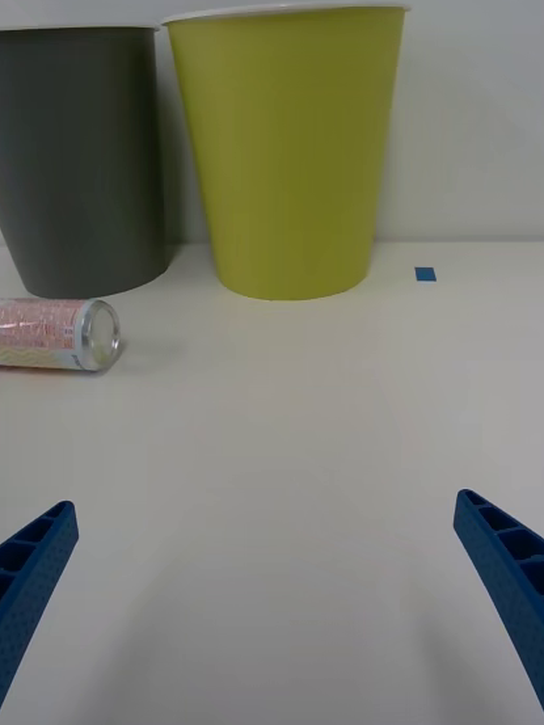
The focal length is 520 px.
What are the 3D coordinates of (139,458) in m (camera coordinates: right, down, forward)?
(-0.078, 0.056, 0.301)

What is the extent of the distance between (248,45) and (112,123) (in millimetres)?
144

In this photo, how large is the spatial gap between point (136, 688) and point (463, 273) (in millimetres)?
465

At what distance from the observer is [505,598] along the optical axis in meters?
0.12

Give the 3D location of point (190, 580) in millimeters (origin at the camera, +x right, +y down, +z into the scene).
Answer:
(-36, 97, 229)

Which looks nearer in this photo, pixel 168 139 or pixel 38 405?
pixel 38 405

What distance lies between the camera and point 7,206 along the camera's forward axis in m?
0.47

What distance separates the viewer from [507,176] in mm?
569

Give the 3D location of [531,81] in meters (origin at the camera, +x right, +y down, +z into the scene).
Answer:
(0.263, -0.284, 0.517)

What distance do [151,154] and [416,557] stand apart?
427 mm

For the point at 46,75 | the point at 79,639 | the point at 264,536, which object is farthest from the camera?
the point at 46,75

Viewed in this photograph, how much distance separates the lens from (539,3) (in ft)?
1.58

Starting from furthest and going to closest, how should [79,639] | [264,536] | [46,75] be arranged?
1. [46,75]
2. [264,536]
3. [79,639]

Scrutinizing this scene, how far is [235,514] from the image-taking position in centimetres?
26.1

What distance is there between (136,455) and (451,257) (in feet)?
1.36

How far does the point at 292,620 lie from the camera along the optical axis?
211mm

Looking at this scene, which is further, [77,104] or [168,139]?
[168,139]

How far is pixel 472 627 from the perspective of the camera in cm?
20.5

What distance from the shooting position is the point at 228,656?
19.9cm

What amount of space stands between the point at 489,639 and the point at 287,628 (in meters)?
0.08

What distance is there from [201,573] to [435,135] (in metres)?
0.51

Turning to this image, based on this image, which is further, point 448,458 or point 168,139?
point 168,139

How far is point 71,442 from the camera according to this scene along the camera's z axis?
1.035ft
